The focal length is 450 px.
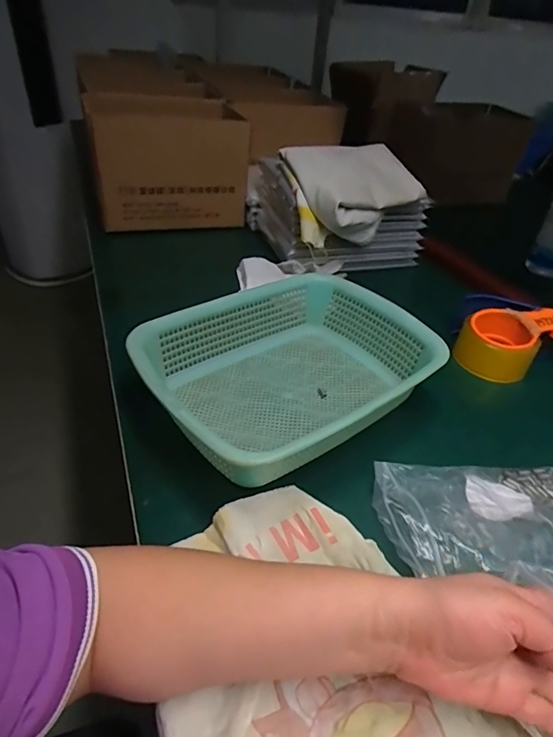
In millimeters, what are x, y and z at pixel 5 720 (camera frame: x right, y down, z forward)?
(-125, 162, 207)

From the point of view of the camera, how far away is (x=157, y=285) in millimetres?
918

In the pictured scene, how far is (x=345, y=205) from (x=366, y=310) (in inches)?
7.28

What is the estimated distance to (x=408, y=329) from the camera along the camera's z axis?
519mm

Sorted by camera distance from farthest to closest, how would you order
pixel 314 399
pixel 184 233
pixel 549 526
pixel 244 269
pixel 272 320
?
pixel 184 233 > pixel 244 269 > pixel 272 320 > pixel 314 399 > pixel 549 526

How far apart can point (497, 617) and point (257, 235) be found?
77.6cm

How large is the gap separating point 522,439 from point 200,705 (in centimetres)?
62.3

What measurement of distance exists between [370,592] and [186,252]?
0.752 metres

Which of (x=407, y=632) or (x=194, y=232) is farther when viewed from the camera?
(x=194, y=232)

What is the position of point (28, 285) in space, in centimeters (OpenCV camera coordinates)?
(-115.6, -38.8, 209.1)

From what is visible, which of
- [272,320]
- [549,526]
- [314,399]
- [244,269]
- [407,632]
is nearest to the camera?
[407,632]

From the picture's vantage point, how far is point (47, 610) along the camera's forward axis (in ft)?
0.782

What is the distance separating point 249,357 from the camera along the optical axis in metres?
0.555

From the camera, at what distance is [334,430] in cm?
37.5

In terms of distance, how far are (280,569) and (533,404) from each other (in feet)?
1.884

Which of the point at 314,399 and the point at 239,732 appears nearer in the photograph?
the point at 239,732

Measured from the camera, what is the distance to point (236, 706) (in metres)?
0.276

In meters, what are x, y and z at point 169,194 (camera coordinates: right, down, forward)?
(-0.188, -0.306, 0.789)

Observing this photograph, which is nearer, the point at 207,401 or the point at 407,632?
the point at 407,632

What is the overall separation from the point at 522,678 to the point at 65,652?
25.6 cm

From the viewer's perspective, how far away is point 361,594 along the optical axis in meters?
0.265

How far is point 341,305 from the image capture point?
0.580 metres

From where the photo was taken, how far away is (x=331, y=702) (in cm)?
28.6
